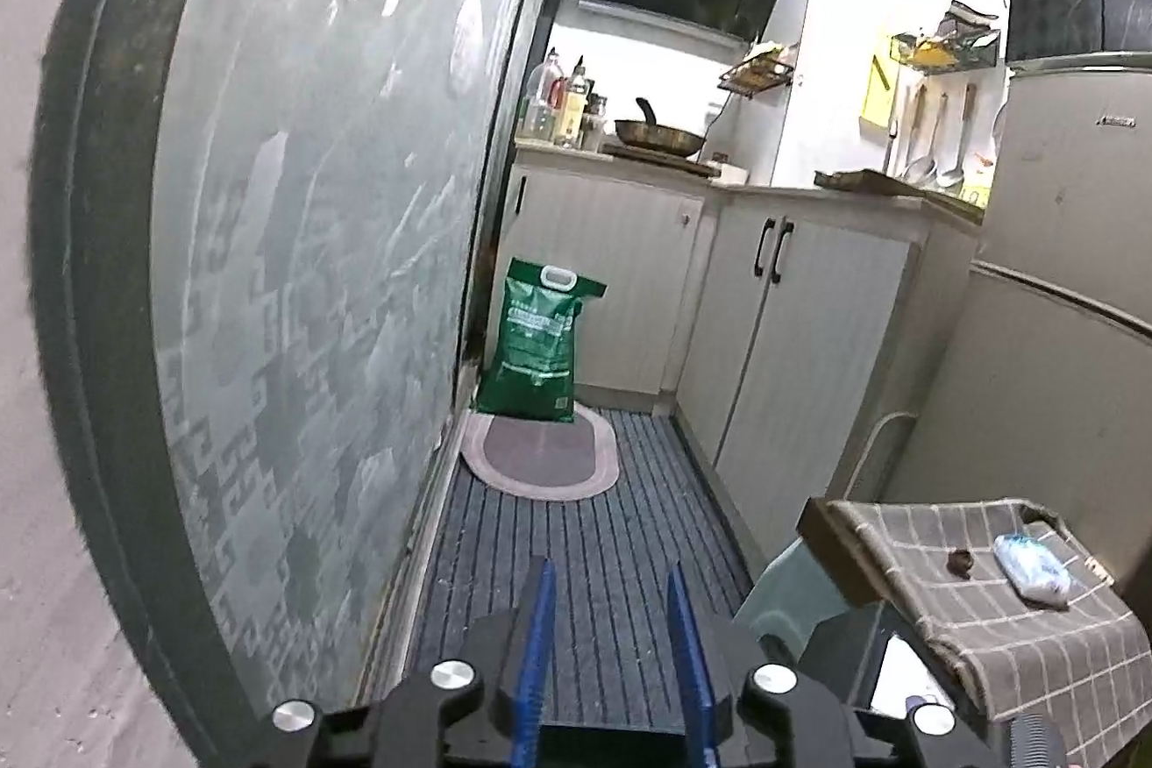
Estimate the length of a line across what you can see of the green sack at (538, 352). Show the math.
Physical span ≈ 41.5 cm
Edge pixels: (523, 418), (559, 268)
Span in the image = √((559 − 523)² + (418 − 268)²) = 154 px
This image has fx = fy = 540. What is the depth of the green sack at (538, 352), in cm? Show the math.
Depth = focal length × physical span / span in the image = 540 × 41.5 / 154 = 145.5 cm
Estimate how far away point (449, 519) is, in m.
0.984
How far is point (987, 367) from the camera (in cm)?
54.0
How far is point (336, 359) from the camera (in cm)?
34.1
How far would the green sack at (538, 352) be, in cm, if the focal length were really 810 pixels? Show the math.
Depth = focal length × physical span / span in the image = 810 × 41.5 / 154 = 218.3 cm
